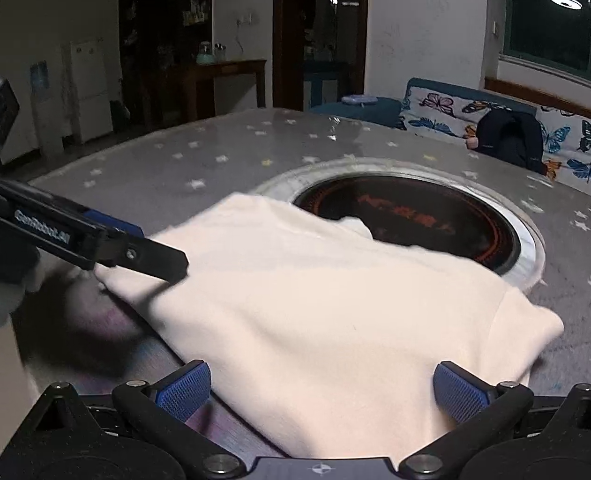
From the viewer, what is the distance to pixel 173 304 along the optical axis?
0.610 ft

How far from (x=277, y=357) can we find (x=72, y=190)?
17.89 inches

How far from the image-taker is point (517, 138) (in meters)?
1.221

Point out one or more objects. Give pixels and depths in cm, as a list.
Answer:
- garment (344, 306): 17.7 cm

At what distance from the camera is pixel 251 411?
0.143 metres

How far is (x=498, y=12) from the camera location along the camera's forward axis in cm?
167.2

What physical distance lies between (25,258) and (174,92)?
13.122ft

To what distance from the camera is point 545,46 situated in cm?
175.9

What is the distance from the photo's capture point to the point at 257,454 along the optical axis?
135 millimetres

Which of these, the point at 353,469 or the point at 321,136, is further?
the point at 321,136

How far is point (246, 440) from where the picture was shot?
142 millimetres

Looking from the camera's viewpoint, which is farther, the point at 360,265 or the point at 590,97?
the point at 590,97

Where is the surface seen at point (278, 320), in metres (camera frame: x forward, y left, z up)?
(0.173, 0.009, -0.041)

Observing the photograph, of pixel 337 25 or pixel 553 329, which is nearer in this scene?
pixel 553 329

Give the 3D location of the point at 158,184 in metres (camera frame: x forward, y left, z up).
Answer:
(0.426, 0.179, 0.075)

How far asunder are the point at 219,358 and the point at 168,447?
0.104 metres

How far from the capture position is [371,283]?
0.628 ft

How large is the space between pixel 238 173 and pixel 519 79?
2406 millimetres
